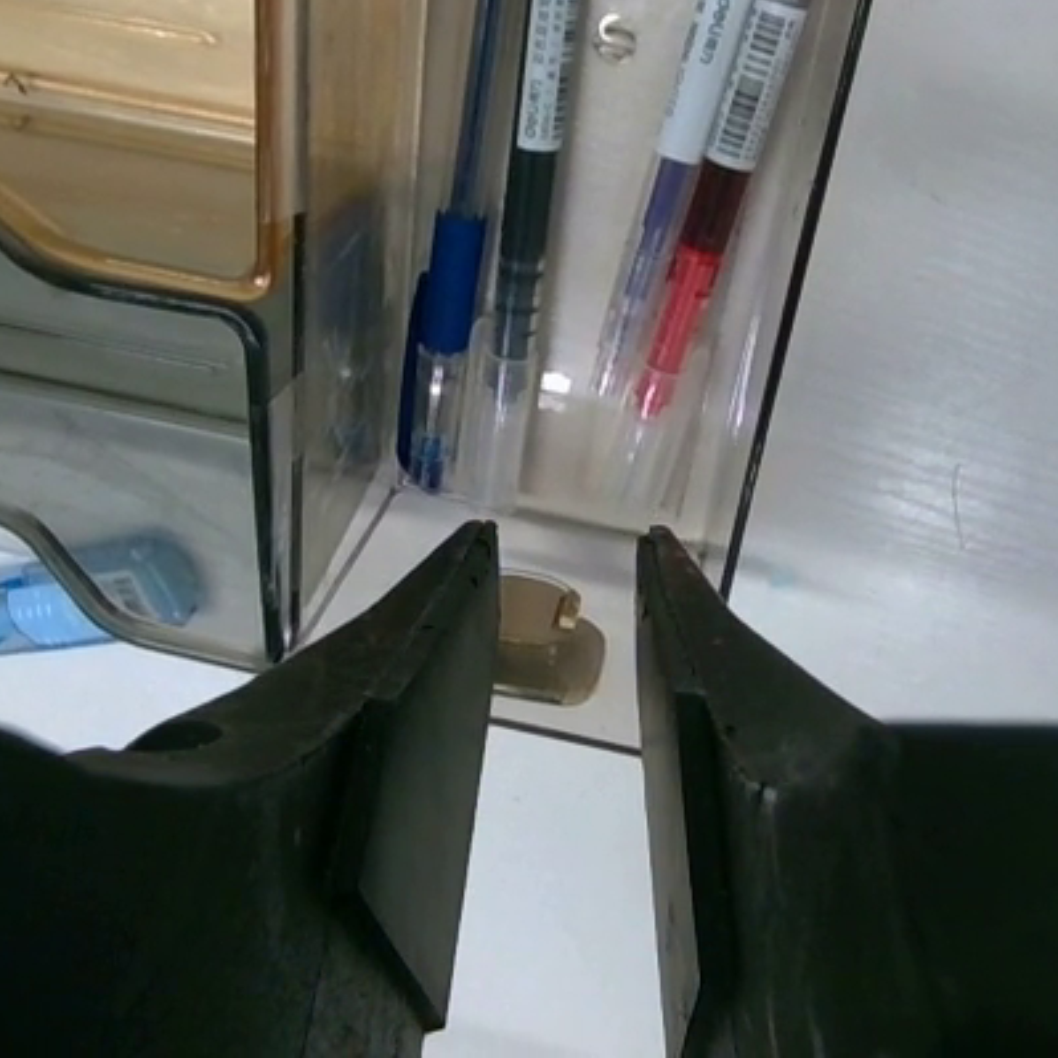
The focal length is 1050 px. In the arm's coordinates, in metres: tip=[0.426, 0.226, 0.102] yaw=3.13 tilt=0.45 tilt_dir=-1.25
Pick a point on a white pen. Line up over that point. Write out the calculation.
White pen: pixel (719, 19)
Where the gripper would land: (637, 348)
Offset right in the picture ≈ 0.014 m
Offset up in the picture ≈ 0.065 m
Picture right, in the arm's axes = (cos(yaw), sin(yaw)) = (cos(3.13), sin(3.13)) = (-1.000, 0.012)
Picture up, in the arm's axes = (-sin(yaw), cos(yaw)) = (-0.012, -1.000)
Move = offset right · picture right + offset up · picture up = 0.014 · (-1.000, 0.012) + 0.065 · (-0.012, -1.000) = (-0.015, -0.065) m
Goal = tip + move = (0.426, 0.226) + (-0.015, -0.065) = (0.411, 0.161) m
Length of the move = √((-0.015)² + (-0.065)²) = 0.067 m
Lined up to begin with (within 0.02 m)? 0.067 ≥ 0.02, so no
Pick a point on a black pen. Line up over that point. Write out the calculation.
Black pen: pixel (542, 78)
Where the gripper would land: (637, 348)
Offset right in the picture ≈ -0.018 m
Offset up in the picture ≈ 0.055 m
Picture right, in the arm's axes = (cos(yaw), sin(yaw)) = (cos(3.13), sin(3.13)) = (-1.000, 0.012)
Picture up, in the arm's axes = (-sin(yaw), cos(yaw)) = (-0.012, -1.000)
Move = offset right · picture right + offset up · picture up = -0.018 · (-1.000, 0.012) + 0.055 · (-0.012, -1.000) = (0.017, -0.055) m
Goal = tip + move = (0.426, 0.226) + (0.017, -0.055) = (0.443, 0.171) m
Length of the move = √(0.017² + (-0.055)²) = 0.058 m
Lined up to begin with (within 0.02 m)? 0.058 ≥ 0.02, so no
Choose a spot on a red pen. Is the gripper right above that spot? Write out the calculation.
Red pen: pixel (704, 242)
Where the gripper would land: (637, 348)
Offset right in the picture ≈ 0.014 m
Offset up in the picture ≈ 0.024 m
Picture right, in the arm's axes = (cos(yaw), sin(yaw)) = (cos(3.13), sin(3.13)) = (-1.000, 0.012)
Picture up, in the arm's axes = (-sin(yaw), cos(yaw)) = (-0.012, -1.000)
Move = offset right · picture right + offset up · picture up = 0.014 · (-1.000, 0.012) + 0.024 · (-0.012, -1.000) = (-0.014, -0.024) m
Goal = tip + move = (0.426, 0.226) + (-0.014, -0.024) = (0.412, 0.202) m
Length of the move = √((-0.014)² + (-0.024)²) = 0.028 m
Lined up (within 0.02 m)? 0.028 ≥ 0.02, so no
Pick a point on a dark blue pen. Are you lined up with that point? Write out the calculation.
Dark blue pen: pixel (454, 237)
Where the gripper would land: (637, 348)
Offset right in the picture ≈ -0.036 m
Offset up in the picture ≈ 0.024 m
Picture right, in the arm's axes = (cos(yaw), sin(yaw)) = (cos(3.13), sin(3.13)) = (-1.000, 0.012)
Picture up, in the arm's axes = (-sin(yaw), cos(yaw)) = (-0.012, -1.000)
Move = offset right · picture right + offset up · picture up = -0.036 · (-1.000, 0.012) + 0.024 · (-0.012, -1.000) = (0.036, -0.024) m
Goal = tip + move = (0.426, 0.226) + (0.036, -0.024) = (0.462, 0.202) m
Length of the move = √(0.036² + (-0.024)²) = 0.043 m
Lined up (within 0.02 m)? 0.043 ≥ 0.02, so no
